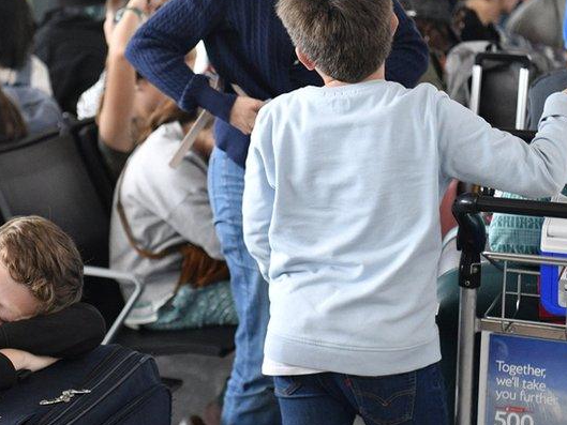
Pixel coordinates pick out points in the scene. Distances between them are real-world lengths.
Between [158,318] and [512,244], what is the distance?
1.38 m

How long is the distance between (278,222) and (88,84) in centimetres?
405

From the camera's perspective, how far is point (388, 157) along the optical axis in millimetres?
2263

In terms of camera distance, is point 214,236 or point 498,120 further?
point 498,120

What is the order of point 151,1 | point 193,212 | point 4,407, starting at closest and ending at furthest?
point 4,407, point 193,212, point 151,1

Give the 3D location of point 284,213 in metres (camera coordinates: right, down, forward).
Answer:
(0.00, 0.00, 2.37)

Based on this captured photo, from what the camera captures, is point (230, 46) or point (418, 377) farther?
point (230, 46)

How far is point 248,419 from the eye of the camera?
9.87 ft

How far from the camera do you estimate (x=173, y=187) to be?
3572 mm

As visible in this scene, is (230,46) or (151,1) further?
(151,1)

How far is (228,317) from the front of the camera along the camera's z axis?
11.7 feet

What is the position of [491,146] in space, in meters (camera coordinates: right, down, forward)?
(0.36, -0.11, 2.25)

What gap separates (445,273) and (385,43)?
2.19 ft

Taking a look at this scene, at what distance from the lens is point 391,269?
7.46ft

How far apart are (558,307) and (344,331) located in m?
0.42

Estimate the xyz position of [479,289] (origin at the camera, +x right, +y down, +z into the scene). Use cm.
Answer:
(39, 15, 260)

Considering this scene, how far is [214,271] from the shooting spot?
11.9 feet

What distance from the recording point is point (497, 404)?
2456 millimetres

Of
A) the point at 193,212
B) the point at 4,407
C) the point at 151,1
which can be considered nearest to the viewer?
the point at 4,407

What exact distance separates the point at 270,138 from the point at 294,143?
0.06 meters

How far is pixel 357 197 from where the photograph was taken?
2288 millimetres

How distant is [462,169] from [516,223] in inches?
8.9

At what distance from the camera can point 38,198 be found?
3627 millimetres
